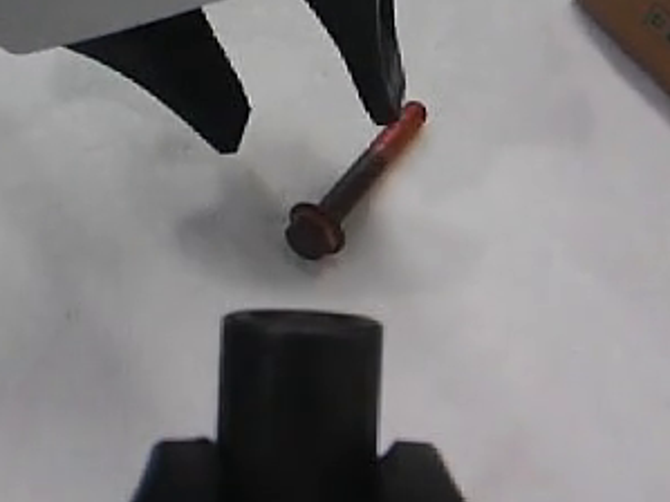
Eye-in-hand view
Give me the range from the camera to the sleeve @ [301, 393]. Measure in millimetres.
113 mm.
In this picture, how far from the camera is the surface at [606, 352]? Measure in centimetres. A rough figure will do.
34 cm.
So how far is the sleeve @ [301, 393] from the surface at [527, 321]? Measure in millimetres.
233 mm.
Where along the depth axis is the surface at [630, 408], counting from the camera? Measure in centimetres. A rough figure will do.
33 cm.
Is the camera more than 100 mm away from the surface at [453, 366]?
Yes.
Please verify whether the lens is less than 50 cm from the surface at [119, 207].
Yes.
